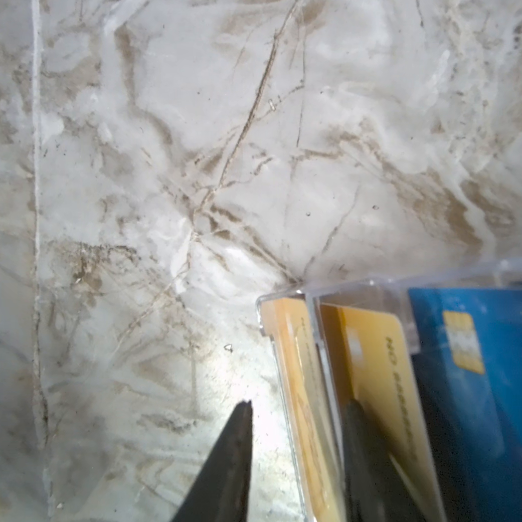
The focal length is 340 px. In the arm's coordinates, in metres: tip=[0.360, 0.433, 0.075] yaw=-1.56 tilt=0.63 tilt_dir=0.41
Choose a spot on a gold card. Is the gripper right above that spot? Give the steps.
Gold card: pixel (289, 346)
Spot straight below the gripper: (309, 397)
Offset right in the image ≈ -0.011 m
Offset up in the image ≈ 0.011 m
Image right, in the arm's axes = (cos(yaw), sin(yaw)) = (cos(-1.56), sin(-1.56)) = (0.011, -1.000)
Image up, in the arm's axes = (-sin(yaw), cos(yaw)) = (1.000, 0.011)
Move = offset right × image right + offset up × image up = -0.011 × (0.011, -1.000) + 0.011 × (1.000, 0.011) = (0.011, 0.011) m
New position = tip + move = (0.360, 0.433) + (0.011, 0.011) = (0.371, 0.444) m
Distance to move = √(0.011² + 0.011²) = 0.016 m
Lined up (within 0.02 m)? 0.016 < 0.02, so yes
